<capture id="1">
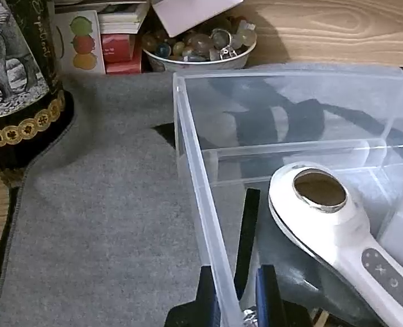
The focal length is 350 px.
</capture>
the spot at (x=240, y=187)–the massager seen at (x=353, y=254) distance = 9cm.
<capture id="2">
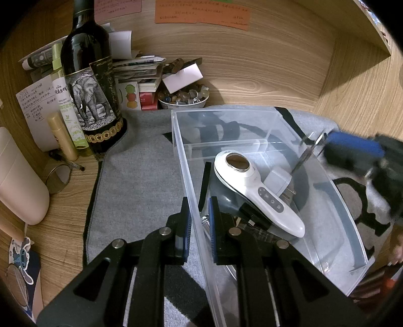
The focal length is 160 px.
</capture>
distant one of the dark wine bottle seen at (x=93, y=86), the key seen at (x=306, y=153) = The key.
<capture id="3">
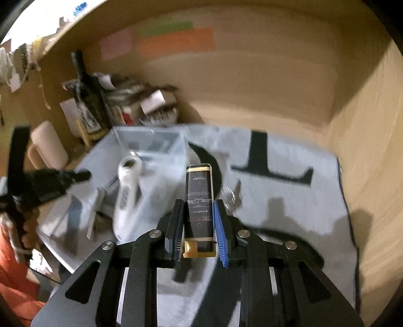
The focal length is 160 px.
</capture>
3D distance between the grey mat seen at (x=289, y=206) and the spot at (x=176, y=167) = 22cm.
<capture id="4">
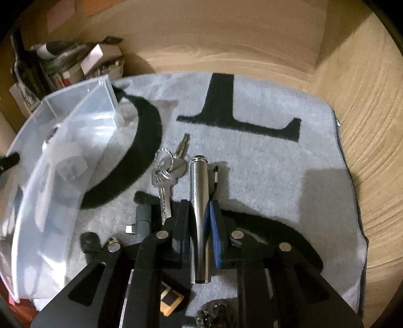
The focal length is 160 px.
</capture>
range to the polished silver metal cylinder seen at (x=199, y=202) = 12cm.
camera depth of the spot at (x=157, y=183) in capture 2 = 20cm.
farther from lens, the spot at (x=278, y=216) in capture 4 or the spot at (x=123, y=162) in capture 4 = The spot at (x=123, y=162) in capture 4.
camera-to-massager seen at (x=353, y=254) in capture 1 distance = 16cm.
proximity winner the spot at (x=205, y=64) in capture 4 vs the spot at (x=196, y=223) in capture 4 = The spot at (x=196, y=223) in capture 4.
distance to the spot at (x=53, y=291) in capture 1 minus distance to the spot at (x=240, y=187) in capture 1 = -5cm.
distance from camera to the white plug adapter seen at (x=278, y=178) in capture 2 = 17cm.
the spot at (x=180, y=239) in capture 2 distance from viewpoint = 7cm.
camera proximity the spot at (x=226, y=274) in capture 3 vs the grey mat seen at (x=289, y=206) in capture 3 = The spot at (x=226, y=274) in capture 3.
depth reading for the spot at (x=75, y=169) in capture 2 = 21cm.
